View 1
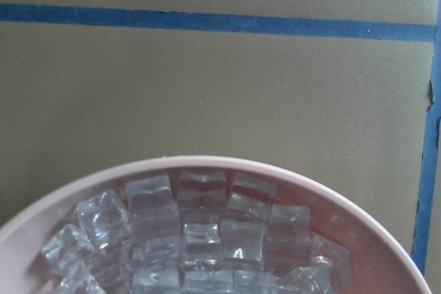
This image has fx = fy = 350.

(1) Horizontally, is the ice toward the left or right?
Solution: left
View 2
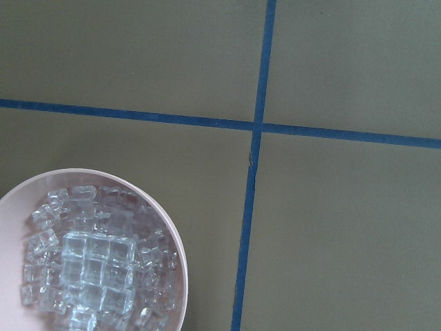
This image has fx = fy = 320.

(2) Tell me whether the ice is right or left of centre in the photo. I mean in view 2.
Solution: left
